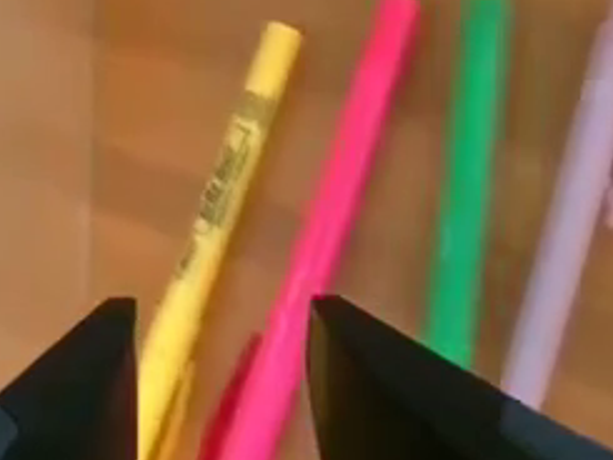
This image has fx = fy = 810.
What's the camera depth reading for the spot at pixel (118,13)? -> About 218 millimeters.
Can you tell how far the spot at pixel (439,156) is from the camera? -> About 195 millimeters.
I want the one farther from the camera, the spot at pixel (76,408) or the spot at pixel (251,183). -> The spot at pixel (251,183).
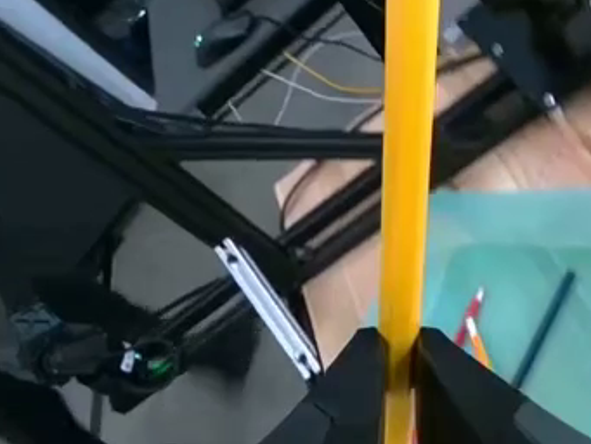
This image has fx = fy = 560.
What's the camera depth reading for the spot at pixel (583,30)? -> About 478 millimeters.
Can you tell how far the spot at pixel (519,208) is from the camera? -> About 432 millimeters.
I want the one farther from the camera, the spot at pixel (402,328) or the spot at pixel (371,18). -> The spot at pixel (371,18).
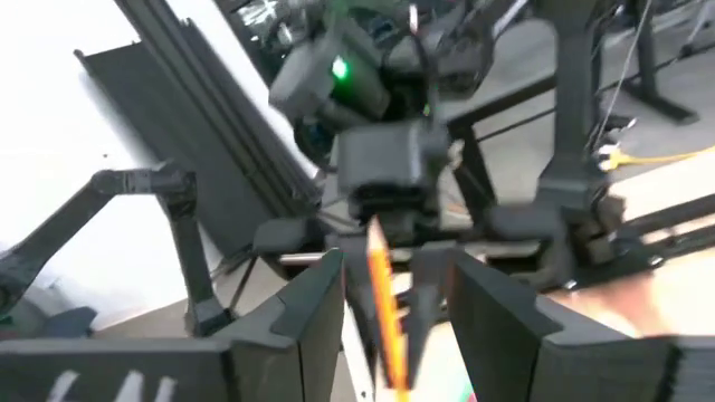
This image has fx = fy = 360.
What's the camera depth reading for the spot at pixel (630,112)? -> About 2264 millimeters.
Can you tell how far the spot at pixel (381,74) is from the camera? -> About 233 millimeters.
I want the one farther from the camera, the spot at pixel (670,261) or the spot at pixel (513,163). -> The spot at pixel (513,163).
